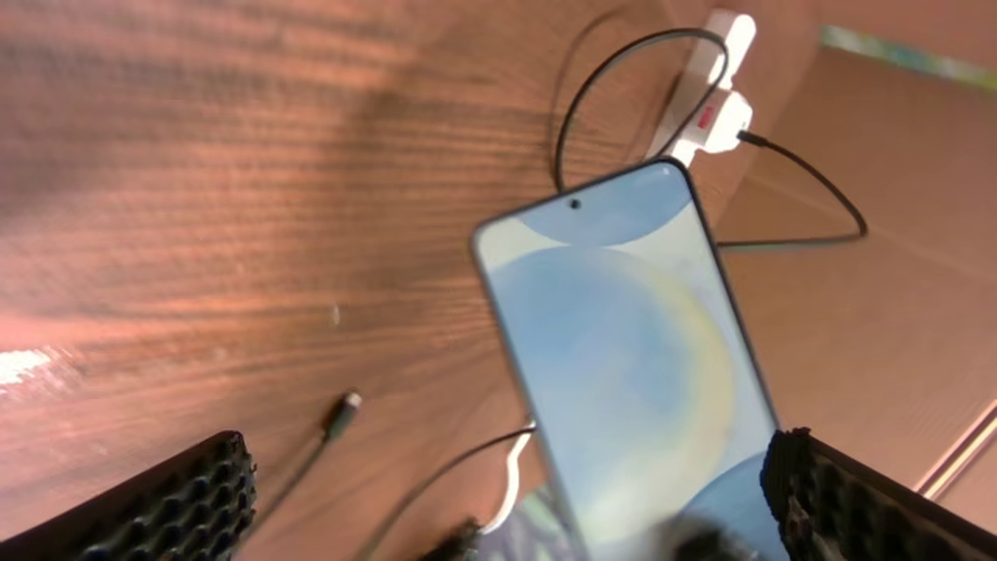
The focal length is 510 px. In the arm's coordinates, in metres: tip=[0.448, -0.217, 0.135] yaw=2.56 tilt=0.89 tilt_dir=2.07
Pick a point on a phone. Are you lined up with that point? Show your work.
Phone: pixel (628, 345)
Spot straight below the gripper: (166, 160)
Gap right in the image ≈ 0.068 m
Gap up in the image ≈ -0.040 m
Image right, in the arm's axes = (cos(yaw), sin(yaw)) = (cos(2.56), sin(2.56)) = (-0.836, 0.549)
Image up, in the arm's axes = (-sin(yaw), cos(yaw)) = (-0.549, -0.836)
Move = gap right × image right + gap up × image up = 0.068 × (-0.836, 0.549) + (-0.040) × (-0.549, -0.836) = (-0.035, 0.071) m
Target = tip + move = (0.448, -0.217) + (-0.035, 0.071) = (0.413, -0.146) m
Distance to move = √((-0.035)² + 0.071²) = 0.079 m
Lined up (within 0.02 m)? 0.079 ≥ 0.02, so no
